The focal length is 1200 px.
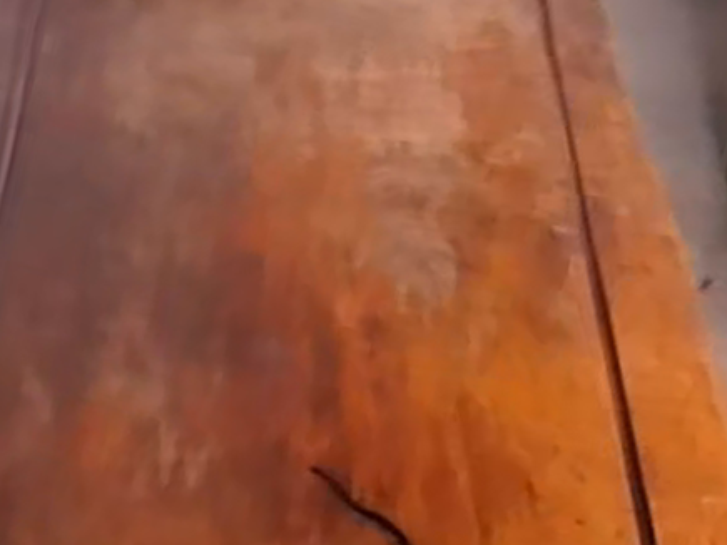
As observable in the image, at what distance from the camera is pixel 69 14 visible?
3.857 ft

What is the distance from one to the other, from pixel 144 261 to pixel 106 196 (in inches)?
3.18

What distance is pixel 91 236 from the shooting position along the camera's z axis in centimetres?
100.1

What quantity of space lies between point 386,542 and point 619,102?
49.0 cm

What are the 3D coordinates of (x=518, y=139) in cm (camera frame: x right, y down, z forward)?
(13.2, -11.5, 110.0)

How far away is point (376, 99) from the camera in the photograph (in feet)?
3.76

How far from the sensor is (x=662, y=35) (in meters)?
2.37

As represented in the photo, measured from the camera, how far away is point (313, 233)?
40.50 inches

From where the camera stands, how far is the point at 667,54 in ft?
7.74

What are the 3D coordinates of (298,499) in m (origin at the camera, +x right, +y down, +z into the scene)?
(-0.048, 0.164, 0.862)

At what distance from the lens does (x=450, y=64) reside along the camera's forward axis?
46.21 inches

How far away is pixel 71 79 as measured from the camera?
3.764 ft

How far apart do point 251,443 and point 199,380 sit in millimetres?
66

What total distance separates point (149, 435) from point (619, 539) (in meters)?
0.34

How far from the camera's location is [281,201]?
1.05m

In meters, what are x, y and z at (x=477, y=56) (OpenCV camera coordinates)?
(0.102, -0.202, 1.178)

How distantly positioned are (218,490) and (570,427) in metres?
0.27

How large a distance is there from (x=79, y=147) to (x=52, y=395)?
25.1 cm
